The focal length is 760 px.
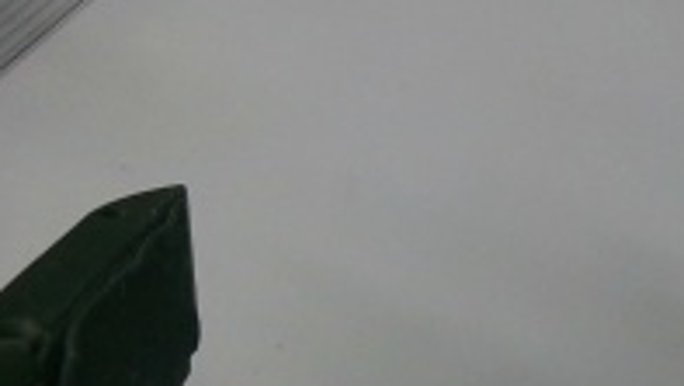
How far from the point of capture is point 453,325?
171 millimetres

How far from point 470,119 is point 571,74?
3.1 centimetres

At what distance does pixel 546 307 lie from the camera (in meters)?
0.166

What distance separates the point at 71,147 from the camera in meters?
0.256

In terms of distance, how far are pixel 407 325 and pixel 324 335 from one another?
20 millimetres

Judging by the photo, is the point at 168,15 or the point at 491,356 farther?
the point at 168,15

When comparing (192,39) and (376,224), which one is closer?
(376,224)

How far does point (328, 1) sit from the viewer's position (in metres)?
0.263

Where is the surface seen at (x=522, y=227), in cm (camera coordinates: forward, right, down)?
(18.1, 4.4, 0.8)

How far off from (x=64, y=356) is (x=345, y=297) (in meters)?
0.121

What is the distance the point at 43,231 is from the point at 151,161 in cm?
3.7

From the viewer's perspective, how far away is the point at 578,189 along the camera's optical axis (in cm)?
18.3

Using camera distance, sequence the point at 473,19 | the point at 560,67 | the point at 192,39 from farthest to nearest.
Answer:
the point at 192,39, the point at 473,19, the point at 560,67

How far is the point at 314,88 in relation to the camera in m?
0.237

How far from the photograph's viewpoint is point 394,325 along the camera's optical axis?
17.6cm

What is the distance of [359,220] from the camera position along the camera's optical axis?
0.199 metres

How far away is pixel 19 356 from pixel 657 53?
0.186 meters

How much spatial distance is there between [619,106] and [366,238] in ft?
0.249

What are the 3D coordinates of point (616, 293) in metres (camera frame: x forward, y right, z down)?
(0.163, 0.061, 0.022)

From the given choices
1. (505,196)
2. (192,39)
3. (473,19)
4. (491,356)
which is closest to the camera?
(491,356)

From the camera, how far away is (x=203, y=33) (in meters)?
0.274

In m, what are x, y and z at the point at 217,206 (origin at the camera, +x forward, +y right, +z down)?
(0.218, -0.035, 0.004)
